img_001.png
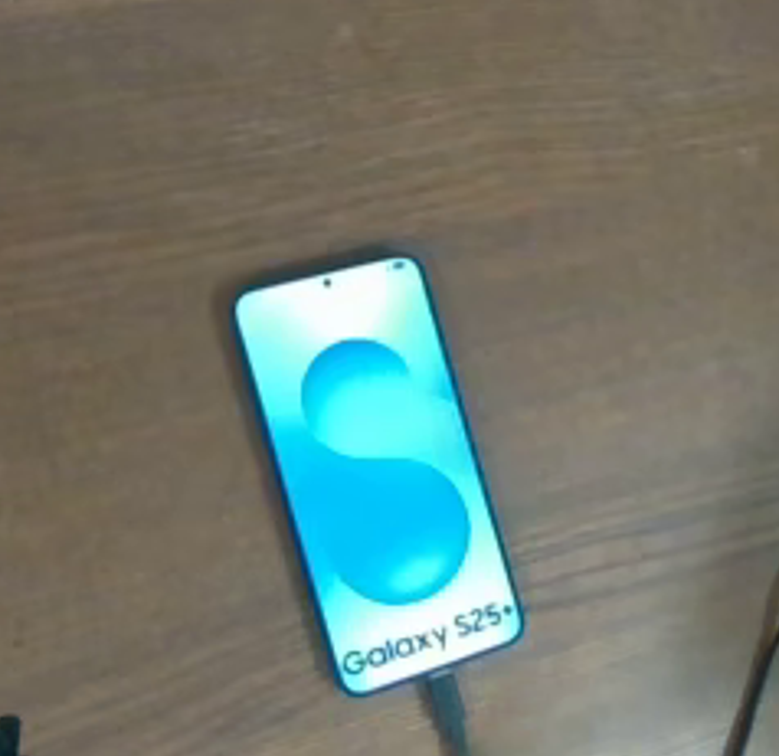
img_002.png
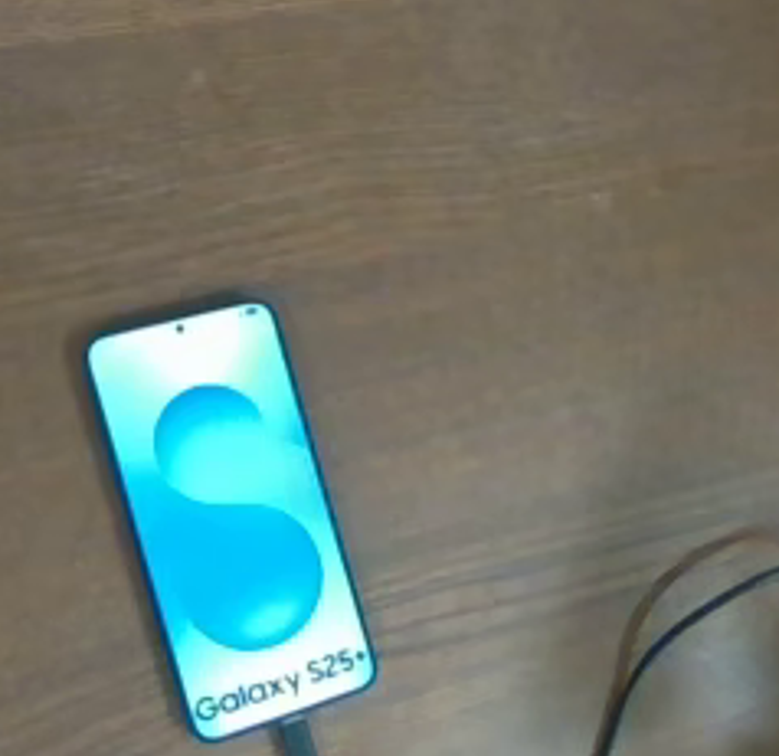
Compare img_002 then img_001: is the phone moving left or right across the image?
Right
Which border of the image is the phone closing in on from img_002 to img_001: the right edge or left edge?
Right edge
